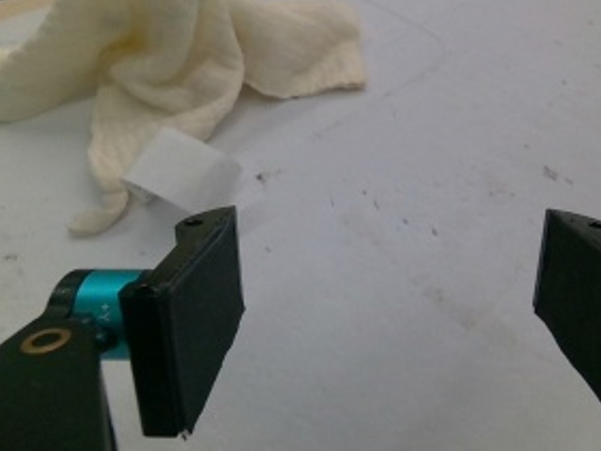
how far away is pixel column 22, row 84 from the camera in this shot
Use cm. The camera is 25.7 centimetres from pixel column 22, row 84.
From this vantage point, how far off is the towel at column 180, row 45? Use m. It's roughly 0.241 metres from the lens.
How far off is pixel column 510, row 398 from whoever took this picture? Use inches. 6.3 inches.
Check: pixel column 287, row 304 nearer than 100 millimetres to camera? Nope
